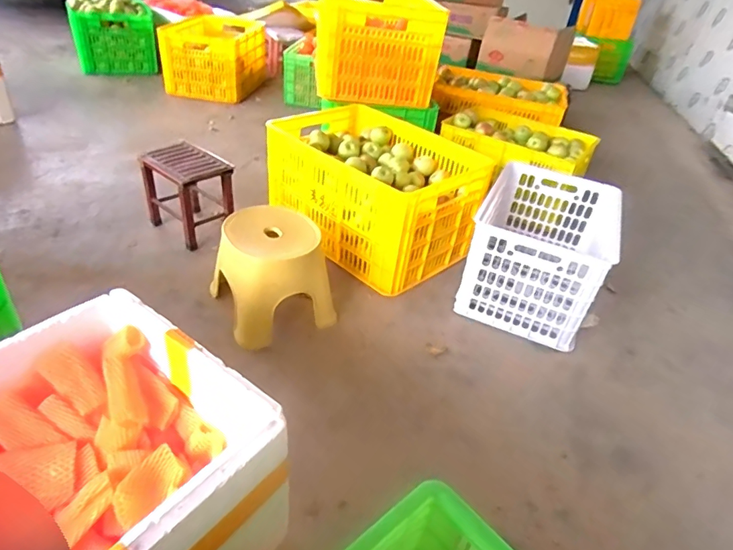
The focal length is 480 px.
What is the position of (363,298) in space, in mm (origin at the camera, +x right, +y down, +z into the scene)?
(-10, 67, 1360)

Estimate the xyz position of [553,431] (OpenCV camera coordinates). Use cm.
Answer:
(39.4, 33.0, 101.8)

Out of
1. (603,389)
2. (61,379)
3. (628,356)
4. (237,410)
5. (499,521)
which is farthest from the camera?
(628,356)

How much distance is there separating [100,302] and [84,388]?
137 millimetres

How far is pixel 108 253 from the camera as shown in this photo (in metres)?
1.43

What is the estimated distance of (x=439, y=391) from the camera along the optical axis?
42.79 inches

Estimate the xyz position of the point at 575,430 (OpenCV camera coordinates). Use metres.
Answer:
(0.440, 0.329, 1.019)

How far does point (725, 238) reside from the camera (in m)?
1.80

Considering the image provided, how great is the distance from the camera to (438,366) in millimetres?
1164

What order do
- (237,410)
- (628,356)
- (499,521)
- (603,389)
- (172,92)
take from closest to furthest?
(237,410)
(499,521)
(603,389)
(628,356)
(172,92)

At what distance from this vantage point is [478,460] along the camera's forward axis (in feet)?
3.11

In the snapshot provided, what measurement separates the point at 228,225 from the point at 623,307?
1.15 meters

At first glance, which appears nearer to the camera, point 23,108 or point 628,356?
point 628,356

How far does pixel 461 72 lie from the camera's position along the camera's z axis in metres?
2.30

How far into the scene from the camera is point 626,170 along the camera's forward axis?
85.54 inches

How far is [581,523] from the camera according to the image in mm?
881

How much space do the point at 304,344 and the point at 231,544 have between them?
578 mm

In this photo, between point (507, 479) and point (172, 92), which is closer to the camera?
point (507, 479)

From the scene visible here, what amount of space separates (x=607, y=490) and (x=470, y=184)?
825mm

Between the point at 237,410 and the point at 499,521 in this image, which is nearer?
the point at 237,410

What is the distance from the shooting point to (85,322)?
733mm

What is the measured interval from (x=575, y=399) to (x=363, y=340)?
1.660ft

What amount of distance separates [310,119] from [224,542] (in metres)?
1.32
